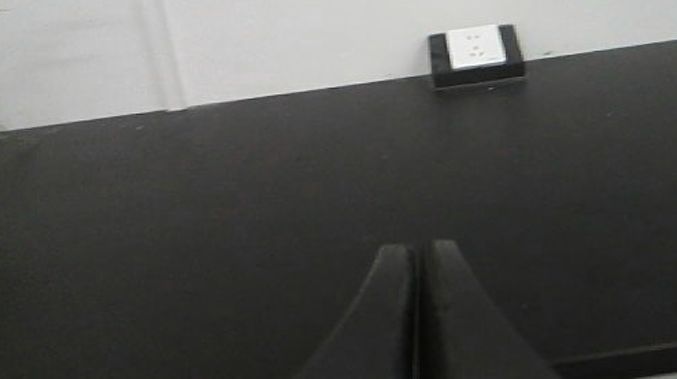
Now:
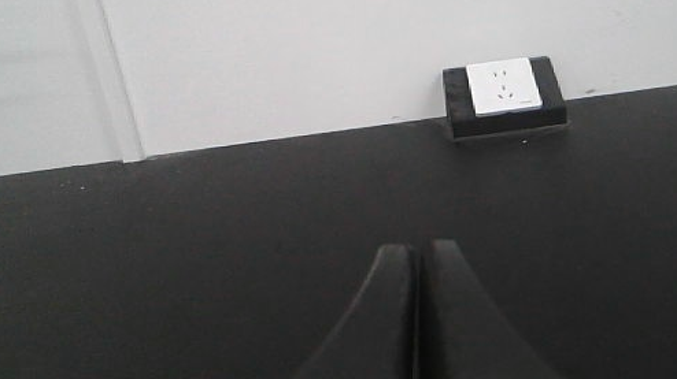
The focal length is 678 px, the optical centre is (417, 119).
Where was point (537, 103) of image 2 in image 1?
[502, 59]
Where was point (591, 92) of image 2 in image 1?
[548, 54]
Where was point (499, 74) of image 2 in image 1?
[473, 38]
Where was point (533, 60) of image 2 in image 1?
[501, 27]
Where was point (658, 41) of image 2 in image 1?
[601, 12]
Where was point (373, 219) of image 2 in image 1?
[372, 138]
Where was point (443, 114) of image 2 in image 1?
[427, 71]
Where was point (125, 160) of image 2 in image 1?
[170, 110]
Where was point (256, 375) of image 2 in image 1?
[293, 220]
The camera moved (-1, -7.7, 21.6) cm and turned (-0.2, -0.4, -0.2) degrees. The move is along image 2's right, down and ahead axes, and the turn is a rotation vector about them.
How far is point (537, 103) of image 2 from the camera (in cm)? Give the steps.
In image 1: (502, 59)
Lens distortion: small
Without the rotation = (502, 59) rotated by (0.2, 0.4, 0.2) degrees = (507, 57)
Disparity in y = 57 - 103 = -46 px
Pixels from centre = 57 - 119 = -62 px
Depth = (focal length * move down - pixels from centre * move ahead) / disparity = (678 * (-7.7) - (-62) * 21.6) / (-46) = (-5220.6 - (-1339.2)) / (-46) = -3881.4 / (-46) = 84.4 cm
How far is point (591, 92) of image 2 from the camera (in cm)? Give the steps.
In image 1: (548, 54)
Lens distortion: small
Without the rotation = (548, 54) rotated by (0.2, 0.4, 0.2) degrees = (553, 52)
Disparity in y = 52 - 92 = -40 px
Pixels from centre = 52 - 119 = -67 px
Depth = (focal length * move down - pixels from centre * move ahead) / disparity = (678 * (-7.7) - (-67) * 21.6) / (-40) = (-5220.6 - (-1447.2)) / (-40) = -3773.4 / (-40) = 94.3 cm
